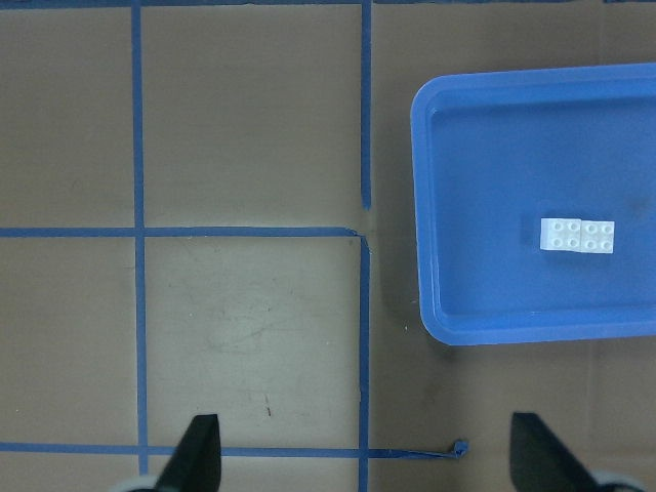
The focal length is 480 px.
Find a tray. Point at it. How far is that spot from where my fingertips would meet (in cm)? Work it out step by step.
Where the fingertips would meet: at (367, 418), depth ≈ 16.0 cm
Tray: at (491, 153), depth ≈ 49.2 cm
Ahead = object depth − fingertip depth = 49.2 − 16.0 = 33.2 cm
Right of the fingertips ≈ 15.4 cm
Down from the fingertips ≈ -15.6 cm
Straight-line distance = √(ahead² + right² + down²) = √(33.2² + 15.4² + (-15.6)²) = 39.8 cm
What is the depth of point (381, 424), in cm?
51.2
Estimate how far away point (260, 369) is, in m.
0.512
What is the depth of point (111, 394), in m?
0.519
